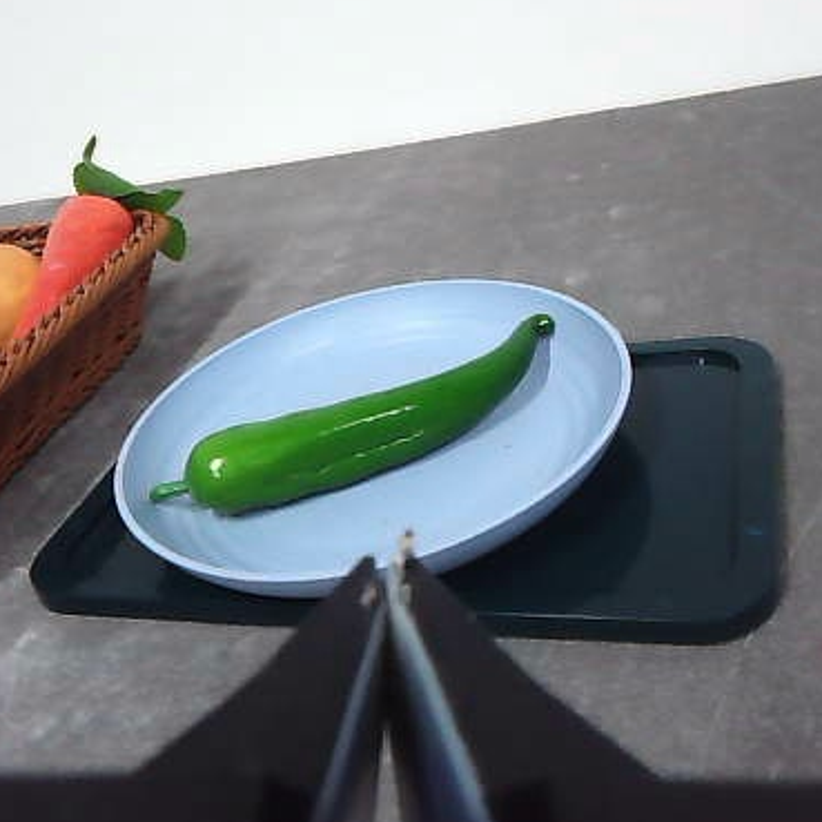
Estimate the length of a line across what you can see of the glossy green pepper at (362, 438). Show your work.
True size: about 3.0 cm
Edges: (348, 399), (376, 474)
Size in pixels = sqrt((376 - 348)^2 + (474 - 399)^2) = 80 px
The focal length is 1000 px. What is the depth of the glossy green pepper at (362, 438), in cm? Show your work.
Depth = focal length * true size / size in pixels = 1000 * 3.0 / 80 = 37.5 cm
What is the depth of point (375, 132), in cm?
75.9
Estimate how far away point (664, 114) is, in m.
0.673
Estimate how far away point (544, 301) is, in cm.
41.6
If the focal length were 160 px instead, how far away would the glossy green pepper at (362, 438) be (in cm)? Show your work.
Depth = focal length * true size / size in pixels = 160 * 3.0 / 80 = 6.0 cm
